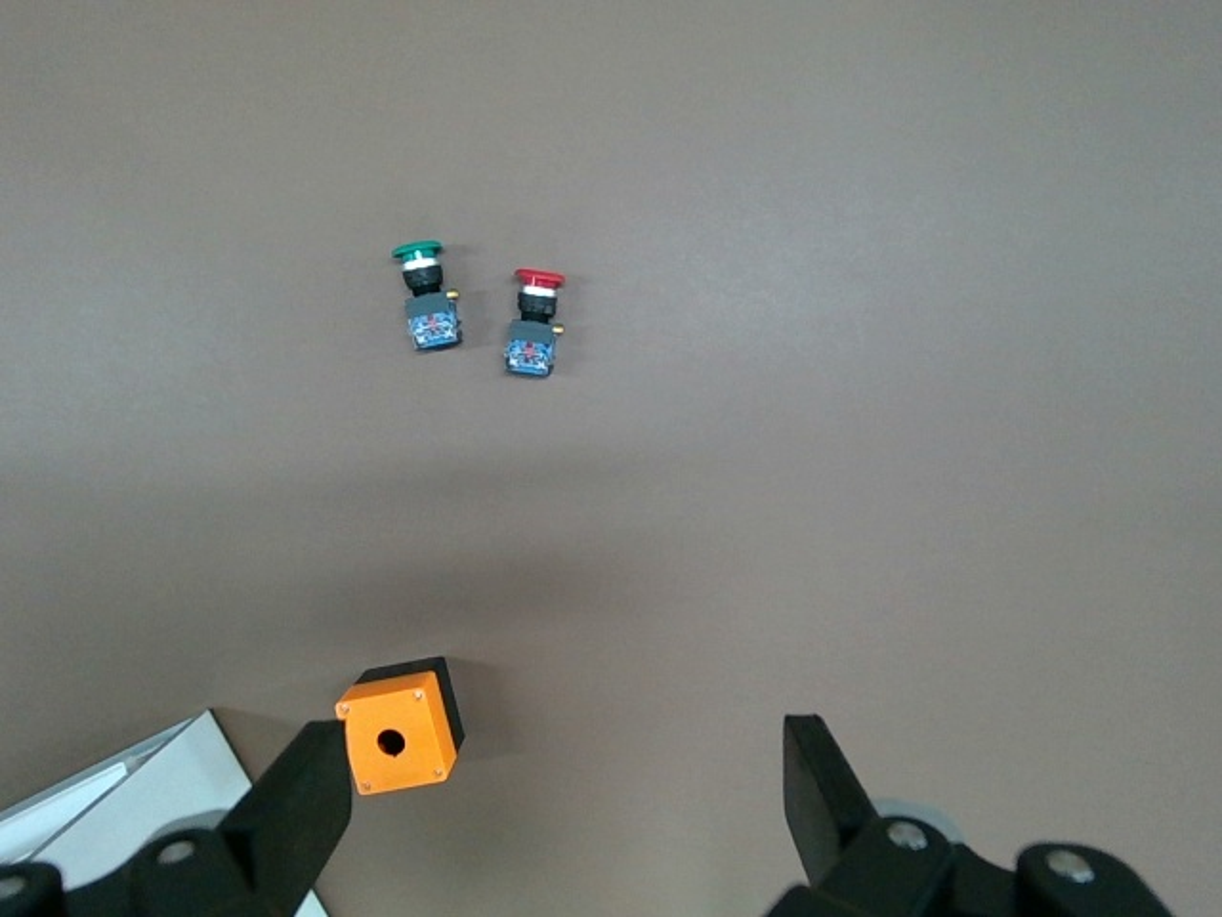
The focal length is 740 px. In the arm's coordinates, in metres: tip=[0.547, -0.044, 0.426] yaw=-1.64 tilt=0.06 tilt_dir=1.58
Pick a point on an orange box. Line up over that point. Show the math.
Orange box: at (401, 707)
Spot straight below the gripper: (627, 471)
Offset right in the image ~ -0.172 m
Offset up in the image ~ -0.174 m
Image right, in the arm's axes = (cos(yaw), sin(yaw)) = (cos(-1.64), sin(-1.64)) = (-0.069, -0.998)
Image up, in the arm's axes = (-sin(yaw), cos(yaw)) = (0.998, -0.069)
Move = offset right * image right + offset up * image up = -0.172 * (-0.069, -0.998) + (-0.174) * (0.998, -0.069) = (-0.162, 0.184) m
New position = tip + move = (0.547, -0.044) + (-0.162, 0.184) = (0.385, 0.140) m
Length of the move = sqrt((-0.162)**2 + 0.184**2) = 0.245 m
Lined up before the move (within 0.02 m)? 0.245 >= 0.02, so no
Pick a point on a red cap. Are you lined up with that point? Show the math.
Red cap: at (537, 277)
Spot straight below the gripper: (627, 471)
Offset right in the image ~ -0.064 m
Offset up in the image ~ 0.149 m
Image right, in the arm's axes = (cos(yaw), sin(yaw)) = (cos(-1.64), sin(-1.64)) = (-0.069, -0.998)
Image up, in the arm's axes = (-sin(yaw), cos(yaw)) = (0.998, -0.069)
Move = offset right * image right + offset up * image up = -0.064 * (-0.069, -0.998) + 0.149 * (0.998, -0.069) = (0.153, 0.054) m
New position = tip + move = (0.547, -0.044) + (0.153, 0.054) = (0.700, 0.010) m
Length of the move = sqrt(0.153**2 + 0.054**2) = 0.162 m
Lined up (within 0.02 m)? 0.162 >= 0.02, so no
